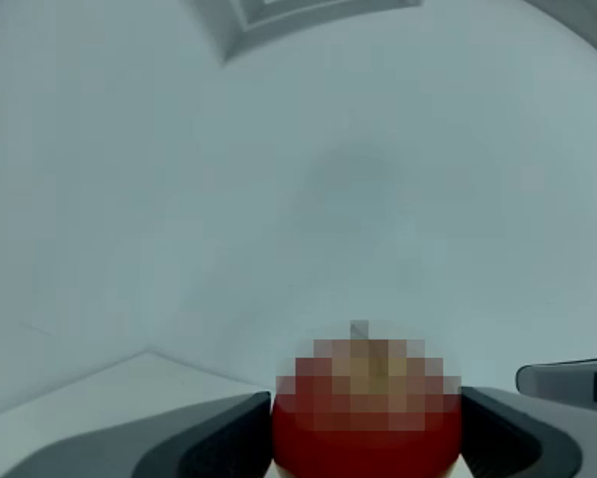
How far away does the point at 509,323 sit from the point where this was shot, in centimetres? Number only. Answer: 36.4
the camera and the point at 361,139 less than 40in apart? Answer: Yes
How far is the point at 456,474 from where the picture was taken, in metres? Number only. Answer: 0.187
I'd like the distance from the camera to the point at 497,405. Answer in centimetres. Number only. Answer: 3.7
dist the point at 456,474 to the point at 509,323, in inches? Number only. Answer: 14.6
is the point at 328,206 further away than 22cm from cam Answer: Yes
